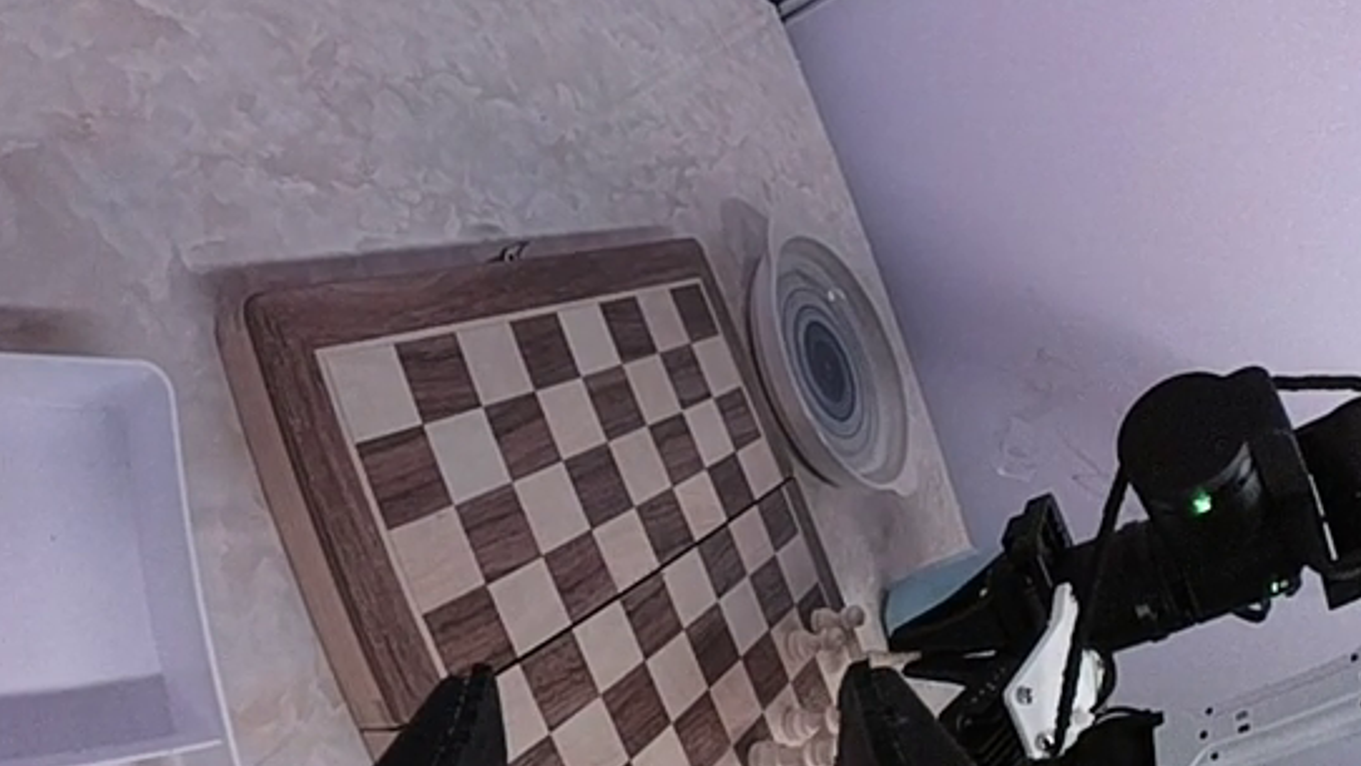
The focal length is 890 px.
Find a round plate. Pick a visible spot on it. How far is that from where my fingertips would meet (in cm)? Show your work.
Where the fingertips would meet: at (669, 711), depth ~ 9.4 cm
Round plate: at (819, 340), depth ~ 61.6 cm
Forward = object depth - fingertip depth = 61.6 - 9.4 = 52.2 cm
Right of the fingertips ~ 11.2 cm
Down from the fingertips ~ -0.4 cm
Total distance = sqrt(forward**2 + right**2 + down**2) = sqrt(52.2**2 + 11.2**2 + (-0.4)**2) = 53.4 cm
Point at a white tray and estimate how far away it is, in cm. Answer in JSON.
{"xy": [33, 659], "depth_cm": 18.0}
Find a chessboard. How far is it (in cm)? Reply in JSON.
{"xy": [531, 483], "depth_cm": 32.6}
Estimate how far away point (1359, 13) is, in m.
0.602
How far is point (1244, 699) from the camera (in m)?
0.464
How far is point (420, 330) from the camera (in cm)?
31.4
